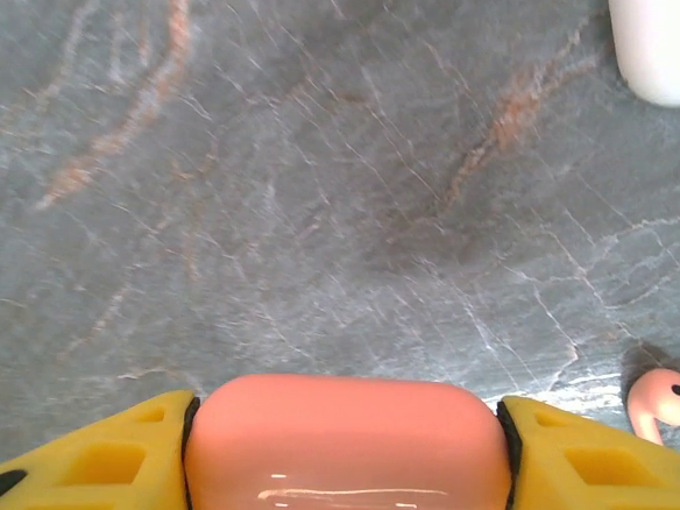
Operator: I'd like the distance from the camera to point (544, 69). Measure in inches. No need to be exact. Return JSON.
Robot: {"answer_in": 5}
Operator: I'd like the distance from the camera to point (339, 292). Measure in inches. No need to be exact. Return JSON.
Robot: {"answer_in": 6}
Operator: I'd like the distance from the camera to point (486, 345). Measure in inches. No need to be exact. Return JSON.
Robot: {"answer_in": 6}
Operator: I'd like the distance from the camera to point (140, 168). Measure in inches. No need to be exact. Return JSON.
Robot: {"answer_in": 7}
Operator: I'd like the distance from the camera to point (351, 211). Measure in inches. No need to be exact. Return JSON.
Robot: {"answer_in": 6}
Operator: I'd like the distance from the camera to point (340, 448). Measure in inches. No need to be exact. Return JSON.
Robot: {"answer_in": 3}
